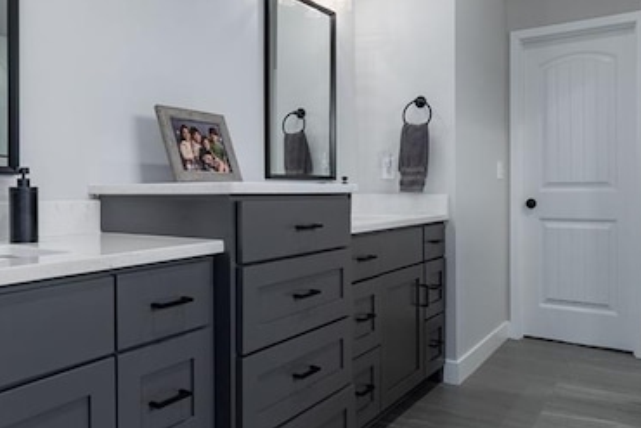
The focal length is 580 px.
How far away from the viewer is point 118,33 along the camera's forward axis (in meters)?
1.95

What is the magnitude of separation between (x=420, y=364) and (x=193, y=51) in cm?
183

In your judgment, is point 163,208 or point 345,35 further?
point 345,35

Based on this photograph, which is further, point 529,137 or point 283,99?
point 529,137

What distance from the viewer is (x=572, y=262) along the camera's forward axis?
412 cm

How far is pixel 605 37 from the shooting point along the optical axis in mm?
3934

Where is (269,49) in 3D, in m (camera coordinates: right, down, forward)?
(-0.25, -0.79, 2.74)

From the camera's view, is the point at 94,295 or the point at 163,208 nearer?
the point at 94,295

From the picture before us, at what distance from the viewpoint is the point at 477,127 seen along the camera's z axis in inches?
142

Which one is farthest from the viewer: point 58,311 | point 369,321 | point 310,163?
point 310,163

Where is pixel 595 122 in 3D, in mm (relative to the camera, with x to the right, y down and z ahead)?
(1813, -616, 3987)

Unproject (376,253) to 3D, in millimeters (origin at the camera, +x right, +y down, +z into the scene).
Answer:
(233, 166, 2497)

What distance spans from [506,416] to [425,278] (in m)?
0.72

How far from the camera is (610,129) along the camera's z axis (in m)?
3.94

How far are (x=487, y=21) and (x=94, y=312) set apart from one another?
11.0 feet

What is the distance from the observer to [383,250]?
256 centimetres

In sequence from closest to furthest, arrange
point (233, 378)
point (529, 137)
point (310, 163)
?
point (233, 378), point (310, 163), point (529, 137)

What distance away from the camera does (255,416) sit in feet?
5.37

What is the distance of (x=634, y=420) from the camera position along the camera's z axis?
9.17 ft

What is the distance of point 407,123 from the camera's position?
3333mm

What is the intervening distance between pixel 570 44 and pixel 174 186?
3378mm

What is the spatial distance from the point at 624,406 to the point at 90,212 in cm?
265

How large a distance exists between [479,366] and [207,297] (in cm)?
246
